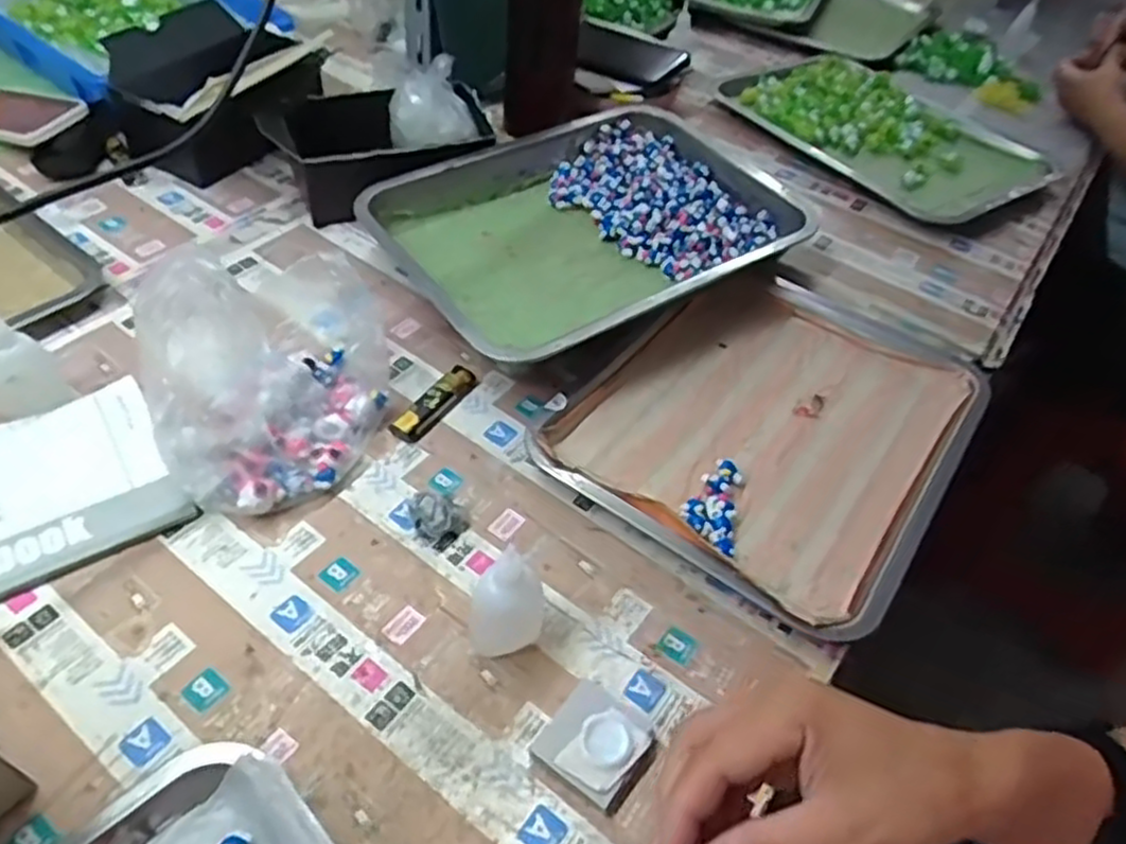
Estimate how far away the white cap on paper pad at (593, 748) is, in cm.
41.3
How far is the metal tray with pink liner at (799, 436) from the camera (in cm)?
58.3
